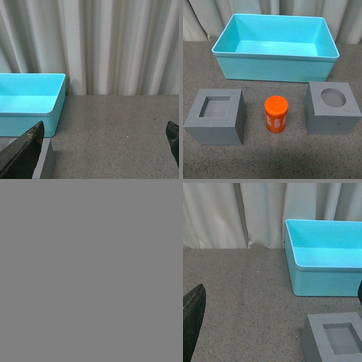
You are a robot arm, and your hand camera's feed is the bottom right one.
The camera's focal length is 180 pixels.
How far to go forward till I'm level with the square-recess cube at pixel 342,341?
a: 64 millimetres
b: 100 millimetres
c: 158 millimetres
b
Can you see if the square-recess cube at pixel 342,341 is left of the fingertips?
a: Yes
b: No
b
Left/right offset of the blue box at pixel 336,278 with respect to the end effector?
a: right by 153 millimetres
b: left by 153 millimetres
a
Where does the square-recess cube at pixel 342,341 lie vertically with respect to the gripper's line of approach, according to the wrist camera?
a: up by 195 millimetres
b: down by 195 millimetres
b
